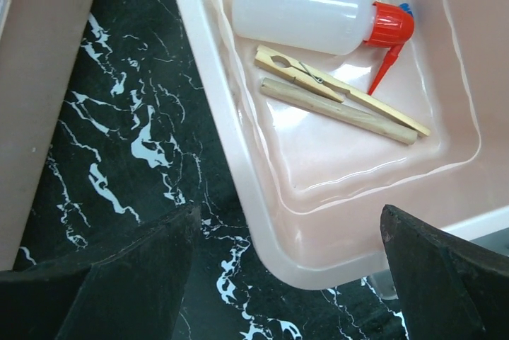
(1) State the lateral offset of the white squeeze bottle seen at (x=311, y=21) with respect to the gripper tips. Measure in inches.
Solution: Looks like 0.6in to the right.
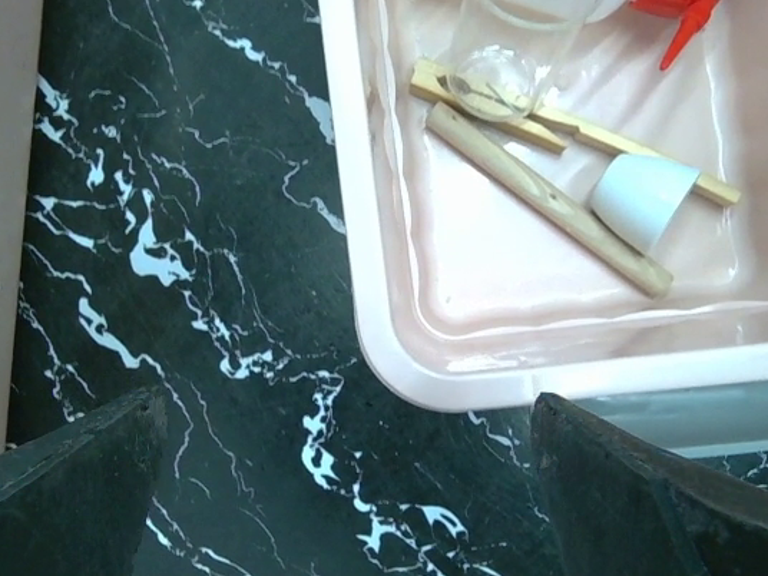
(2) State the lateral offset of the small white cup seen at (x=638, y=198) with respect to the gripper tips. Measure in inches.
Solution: Looks like 5.4in to the right.
